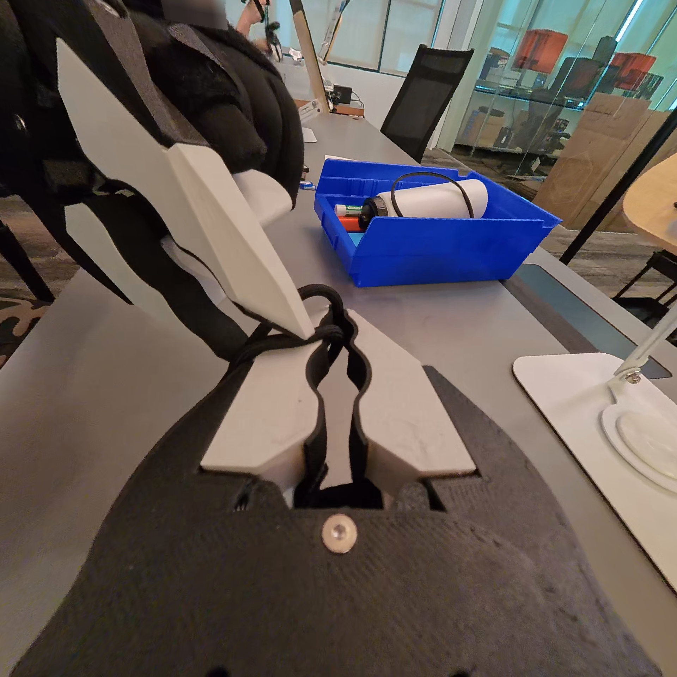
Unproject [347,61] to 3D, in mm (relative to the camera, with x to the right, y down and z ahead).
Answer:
(124, -3829, 3922)

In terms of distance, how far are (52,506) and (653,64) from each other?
643.3cm

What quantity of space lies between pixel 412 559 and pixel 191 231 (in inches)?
3.77

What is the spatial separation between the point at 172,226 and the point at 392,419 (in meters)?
0.09

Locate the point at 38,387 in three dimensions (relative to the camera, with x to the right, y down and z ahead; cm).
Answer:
(-23.9, 3.9, 22.6)

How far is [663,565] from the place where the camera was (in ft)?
0.64

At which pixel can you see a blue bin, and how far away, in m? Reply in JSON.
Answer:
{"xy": [439, 249], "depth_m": 0.366}

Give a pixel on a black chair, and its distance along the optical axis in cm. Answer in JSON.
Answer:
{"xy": [421, 91], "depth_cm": 136.2}

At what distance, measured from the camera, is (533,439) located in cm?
25.6

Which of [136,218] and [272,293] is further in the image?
[136,218]

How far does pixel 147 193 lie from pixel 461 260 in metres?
0.39

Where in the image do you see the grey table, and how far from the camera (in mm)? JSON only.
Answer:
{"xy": [457, 329], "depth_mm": 353}

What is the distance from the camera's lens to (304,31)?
809mm

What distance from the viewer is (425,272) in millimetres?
395

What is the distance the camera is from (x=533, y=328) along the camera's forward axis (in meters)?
0.38

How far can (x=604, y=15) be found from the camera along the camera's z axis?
3.57 m

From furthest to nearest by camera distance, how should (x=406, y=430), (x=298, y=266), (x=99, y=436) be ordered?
(x=298, y=266), (x=99, y=436), (x=406, y=430)

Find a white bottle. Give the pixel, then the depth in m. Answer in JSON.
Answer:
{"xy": [432, 197], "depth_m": 0.449}

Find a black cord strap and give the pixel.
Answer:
(322, 293)

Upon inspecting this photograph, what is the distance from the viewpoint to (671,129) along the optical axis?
115.4 cm

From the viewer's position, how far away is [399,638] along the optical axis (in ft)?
0.13

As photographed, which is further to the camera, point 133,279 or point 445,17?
point 445,17
